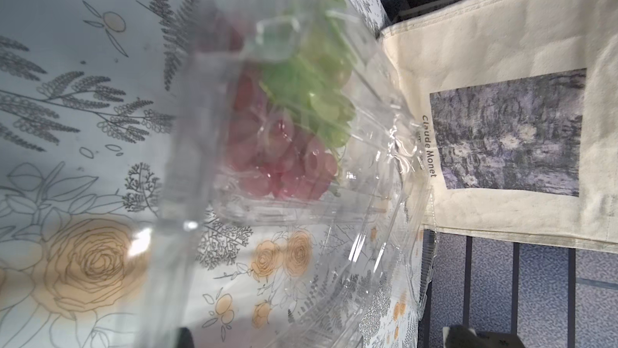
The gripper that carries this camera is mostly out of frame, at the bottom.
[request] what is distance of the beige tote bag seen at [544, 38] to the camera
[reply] about 11.0 inches
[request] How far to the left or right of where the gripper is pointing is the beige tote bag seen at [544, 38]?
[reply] right 9.7 inches
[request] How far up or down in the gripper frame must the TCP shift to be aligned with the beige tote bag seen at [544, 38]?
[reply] up 3.8 inches
